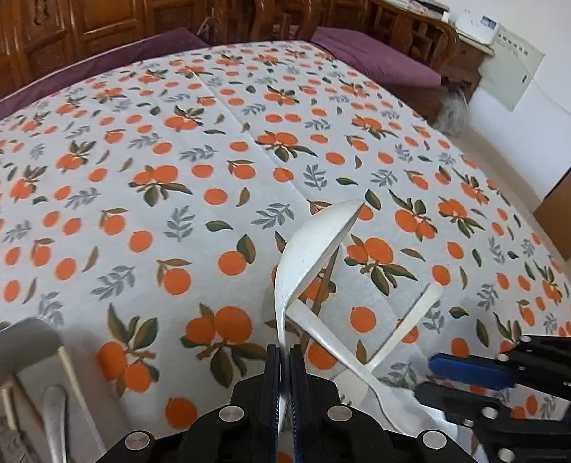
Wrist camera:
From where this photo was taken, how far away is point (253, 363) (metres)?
Approximately 0.180 m
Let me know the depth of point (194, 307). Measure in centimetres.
Approximately 19.8 cm
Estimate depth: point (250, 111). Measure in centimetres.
Approximately 36.2 cm
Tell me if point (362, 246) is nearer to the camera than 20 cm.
No
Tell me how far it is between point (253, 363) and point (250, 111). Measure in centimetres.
Approximately 30.0 cm
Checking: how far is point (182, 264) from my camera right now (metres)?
Approximately 0.217 m
